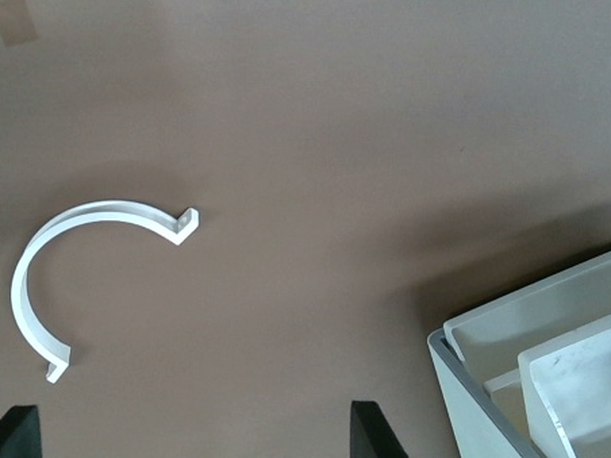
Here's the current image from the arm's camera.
(1) Left or right: where is the white C-shaped clip relative to the jaws?
Solution: Left
(2) Checking: how far is the white C-shaped clip from my camera right now? Answer in mm.
Solution: Approx. 411 mm
